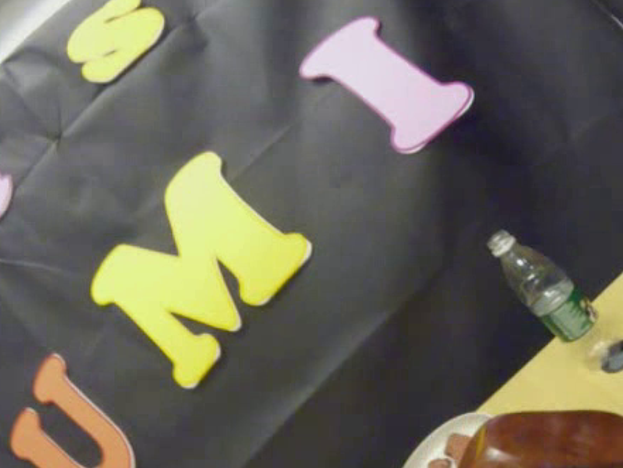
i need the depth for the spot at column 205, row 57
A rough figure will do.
approx. 86 cm
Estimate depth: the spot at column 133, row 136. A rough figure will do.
approx. 87 cm
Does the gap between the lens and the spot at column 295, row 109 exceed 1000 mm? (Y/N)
N
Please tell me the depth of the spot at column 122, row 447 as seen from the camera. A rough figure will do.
approx. 80 cm
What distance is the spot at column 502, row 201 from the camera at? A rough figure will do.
approx. 71 cm
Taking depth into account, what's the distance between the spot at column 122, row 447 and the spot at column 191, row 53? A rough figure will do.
approx. 89 cm
